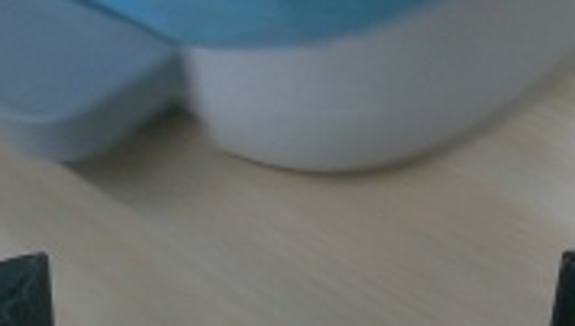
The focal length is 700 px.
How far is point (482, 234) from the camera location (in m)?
0.149

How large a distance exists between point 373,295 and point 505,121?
56 millimetres

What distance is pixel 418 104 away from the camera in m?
0.151

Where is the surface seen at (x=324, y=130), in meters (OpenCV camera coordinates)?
(0.007, -0.006, 0.148)

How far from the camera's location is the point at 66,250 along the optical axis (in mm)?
150

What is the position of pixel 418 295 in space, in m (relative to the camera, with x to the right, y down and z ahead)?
(0.026, 0.027, 0.141)

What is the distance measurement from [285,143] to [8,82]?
0.189ft

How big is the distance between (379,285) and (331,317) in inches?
0.48

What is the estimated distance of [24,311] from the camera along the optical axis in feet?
0.259

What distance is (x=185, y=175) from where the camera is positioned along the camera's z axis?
0.161 m

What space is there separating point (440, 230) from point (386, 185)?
16mm

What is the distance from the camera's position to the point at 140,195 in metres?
0.158

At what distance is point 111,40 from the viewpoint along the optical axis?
0.473 feet

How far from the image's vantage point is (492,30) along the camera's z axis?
0.508ft

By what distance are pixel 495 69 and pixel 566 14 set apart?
0.086 ft

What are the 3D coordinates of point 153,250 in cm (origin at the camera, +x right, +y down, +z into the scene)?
(-2.9, 1.9, 14.9)

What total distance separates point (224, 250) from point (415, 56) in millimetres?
55

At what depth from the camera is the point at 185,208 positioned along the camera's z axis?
0.511ft
